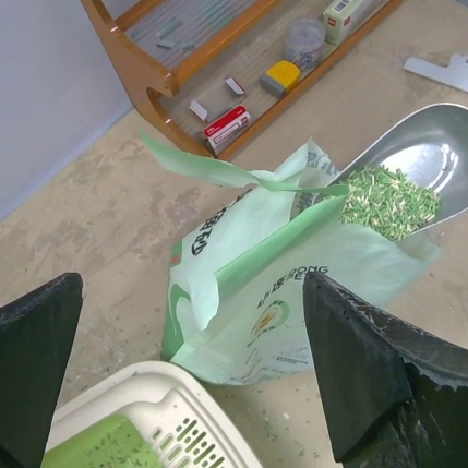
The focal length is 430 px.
The light green printed plastic bag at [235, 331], relative to the gripper: left side or right side? Answer in a sentence. -> The light green printed plastic bag lies to the gripper's right.
Left of the end effector or right of it, where's the scoop? Answer in a sentence. -> In the photo, the scoop is found to the right of the gripper.
How much reach is still needed along the approach axis to get level with the scoop? Answer in a sentence. -> Counting only the direction the gripper points, the scoop is ahead of the jaw tips by 17.3 centimeters.
how much further forward from the gripper tips to the light green printed plastic bag
Answer in a sentence. -> The approach depth from the fingertips to the light green printed plastic bag is about 5.8 centimeters.
